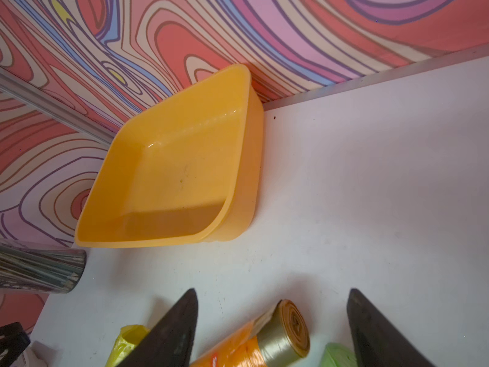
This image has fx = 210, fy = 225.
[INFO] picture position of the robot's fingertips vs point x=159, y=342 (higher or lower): higher
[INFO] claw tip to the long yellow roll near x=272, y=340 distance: 99 mm
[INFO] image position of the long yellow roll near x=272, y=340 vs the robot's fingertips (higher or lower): lower
